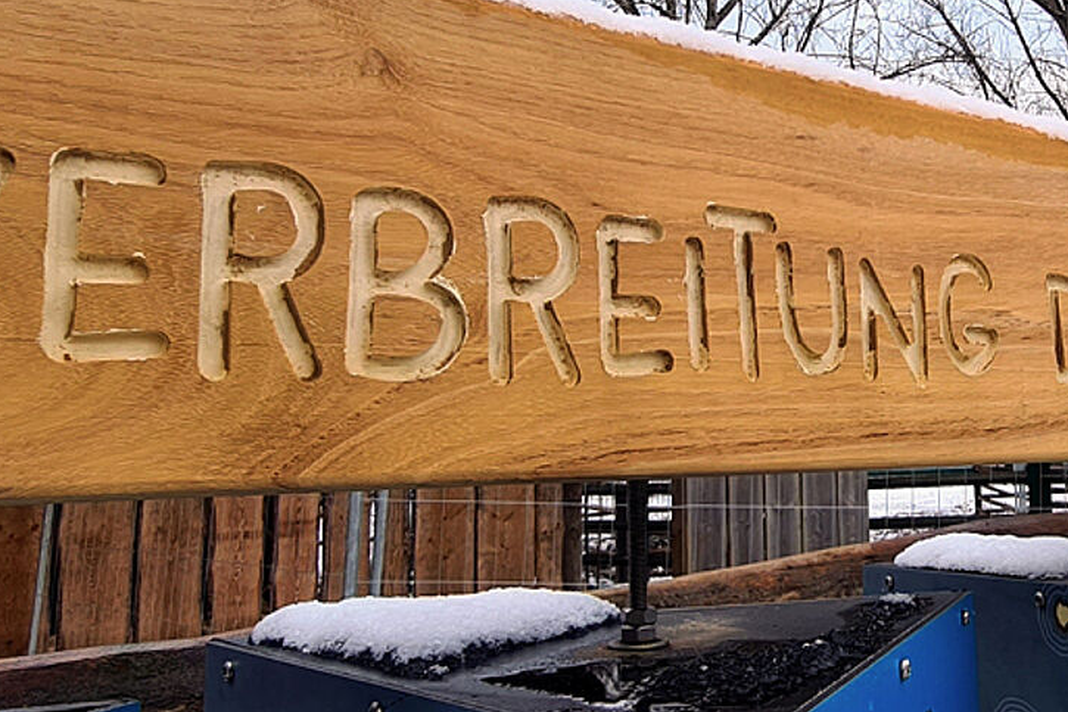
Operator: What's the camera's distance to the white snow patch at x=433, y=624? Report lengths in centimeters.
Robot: 71.7
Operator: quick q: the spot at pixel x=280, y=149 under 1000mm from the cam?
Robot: yes
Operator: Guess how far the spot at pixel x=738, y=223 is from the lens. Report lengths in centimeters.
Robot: 54.9
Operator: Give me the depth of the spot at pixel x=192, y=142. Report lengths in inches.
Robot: 18.0
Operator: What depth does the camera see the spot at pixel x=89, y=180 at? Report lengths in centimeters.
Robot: 44.5
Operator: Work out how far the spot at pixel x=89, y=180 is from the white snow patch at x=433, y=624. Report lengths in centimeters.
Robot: 35.1
